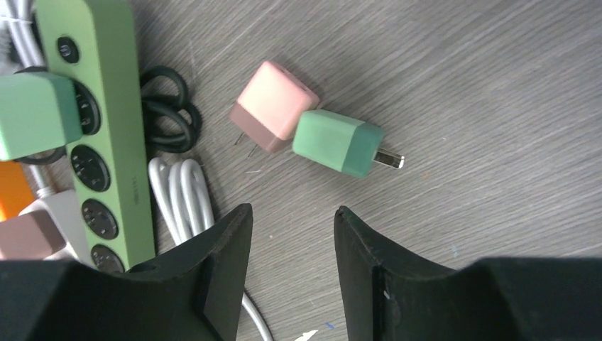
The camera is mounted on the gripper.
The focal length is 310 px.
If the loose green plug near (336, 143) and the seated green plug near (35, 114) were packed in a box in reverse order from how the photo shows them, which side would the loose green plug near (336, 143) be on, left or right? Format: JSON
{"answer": "left"}
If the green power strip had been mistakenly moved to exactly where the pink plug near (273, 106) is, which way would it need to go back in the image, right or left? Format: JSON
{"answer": "left"}
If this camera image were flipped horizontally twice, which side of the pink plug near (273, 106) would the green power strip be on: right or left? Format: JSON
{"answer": "left"}
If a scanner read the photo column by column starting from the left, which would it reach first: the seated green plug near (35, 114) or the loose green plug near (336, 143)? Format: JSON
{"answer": "the seated green plug"}
